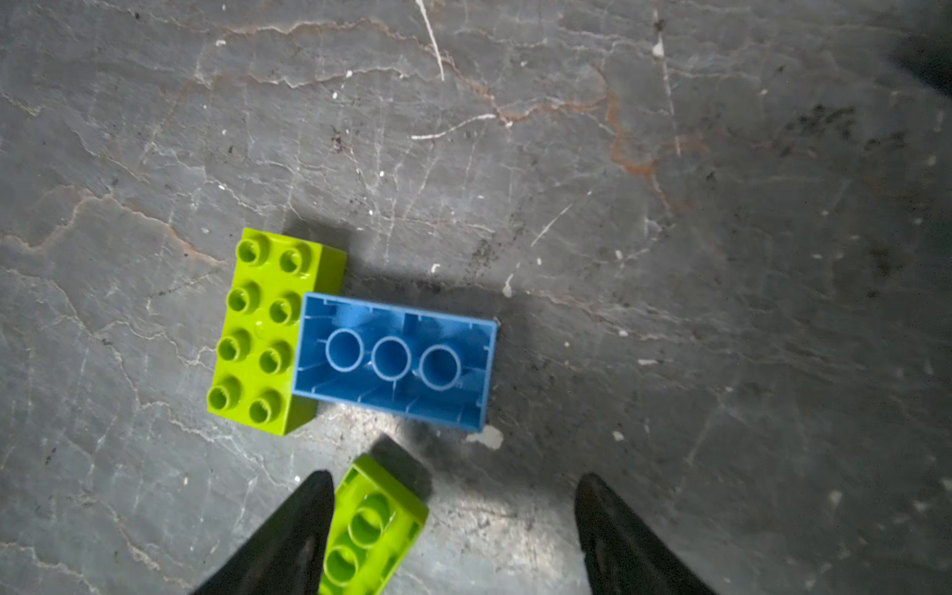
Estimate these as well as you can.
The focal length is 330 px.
Operator: Which direction must the studs-up green lego seen at (285, 267) be moved, horizontally, to be centred in the photograph?
Robot: right
Operator: Based on the image, should the gripper go right or left to steer clear of the blue lego seen at (394, 360)?
Robot: right
Operator: Should the gripper move up or down in the image if it needs to get closer to the studs-up green lego seen at (285, 267)?
Robot: up
